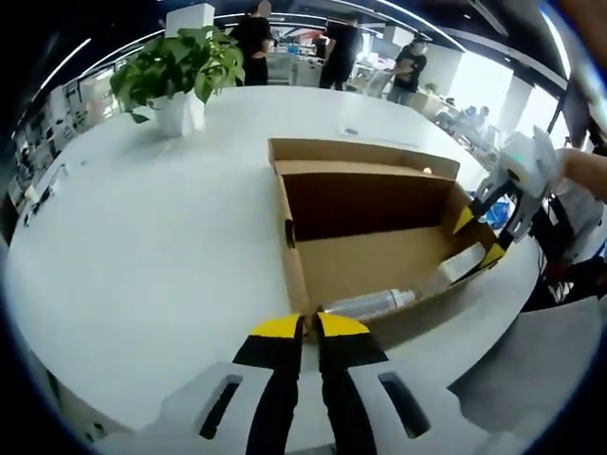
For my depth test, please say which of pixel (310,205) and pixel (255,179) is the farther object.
pixel (255,179)

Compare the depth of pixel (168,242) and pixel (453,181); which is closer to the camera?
pixel (168,242)

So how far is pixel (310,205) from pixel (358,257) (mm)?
92

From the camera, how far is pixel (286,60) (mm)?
2146

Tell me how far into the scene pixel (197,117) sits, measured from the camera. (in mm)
421

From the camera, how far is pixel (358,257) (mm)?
253

